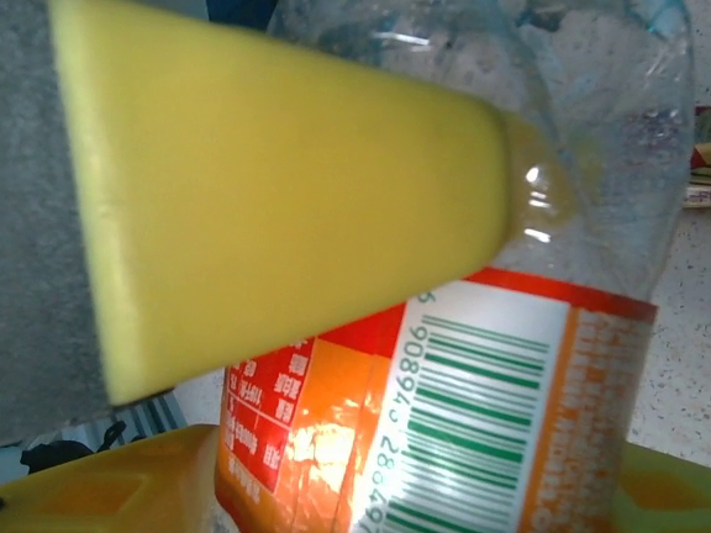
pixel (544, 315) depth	2.0 inches
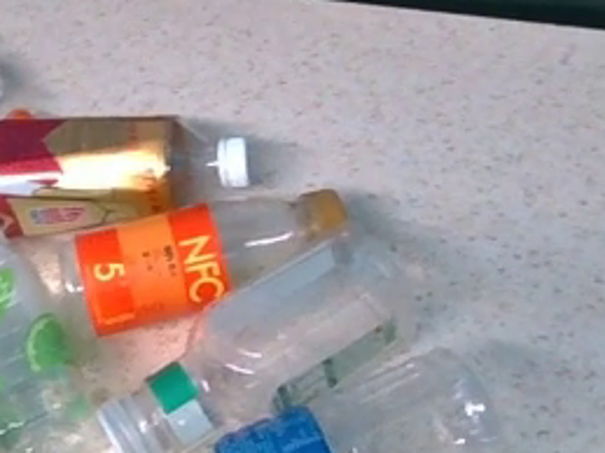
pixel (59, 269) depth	19.3 inches
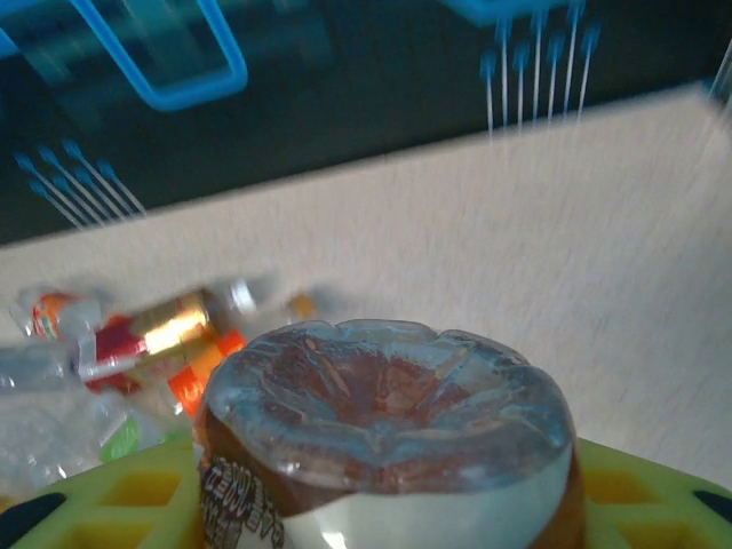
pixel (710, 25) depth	18.8 inches
